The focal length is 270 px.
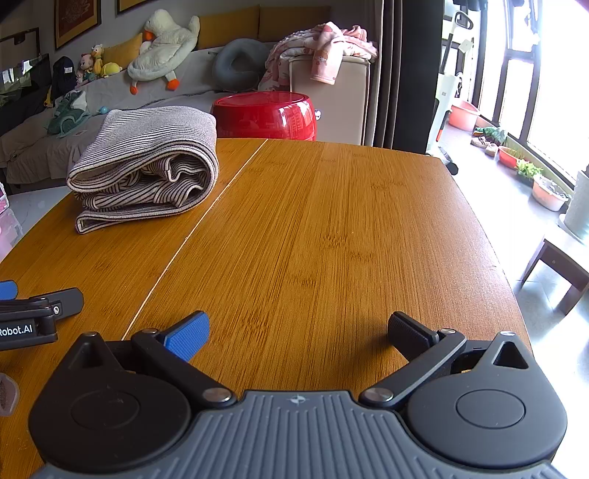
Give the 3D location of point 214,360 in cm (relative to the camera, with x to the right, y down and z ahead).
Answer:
(-4.7, 6.2, 14.0)

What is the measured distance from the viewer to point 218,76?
118.5cm

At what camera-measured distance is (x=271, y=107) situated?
1.705ft

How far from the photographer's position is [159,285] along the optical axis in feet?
0.59

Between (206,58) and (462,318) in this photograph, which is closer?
(462,318)

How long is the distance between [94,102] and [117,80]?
0.946ft

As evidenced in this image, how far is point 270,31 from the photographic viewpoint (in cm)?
120.4

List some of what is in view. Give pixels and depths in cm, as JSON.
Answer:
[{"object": "red stool", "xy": [265, 114], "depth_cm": 52.1}]

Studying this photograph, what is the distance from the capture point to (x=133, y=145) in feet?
0.68

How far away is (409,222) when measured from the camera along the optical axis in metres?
0.24

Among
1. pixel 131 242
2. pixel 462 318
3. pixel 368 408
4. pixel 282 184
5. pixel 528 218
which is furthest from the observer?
pixel 528 218

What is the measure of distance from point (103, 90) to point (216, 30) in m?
0.93

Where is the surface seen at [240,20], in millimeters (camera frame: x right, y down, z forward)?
(-338, -1351, 1174)

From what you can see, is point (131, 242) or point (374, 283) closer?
point (374, 283)

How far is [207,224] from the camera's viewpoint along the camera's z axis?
0.24 meters

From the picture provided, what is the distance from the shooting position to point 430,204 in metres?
0.27

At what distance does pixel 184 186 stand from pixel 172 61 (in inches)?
61.16

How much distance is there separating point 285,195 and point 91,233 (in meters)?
0.21
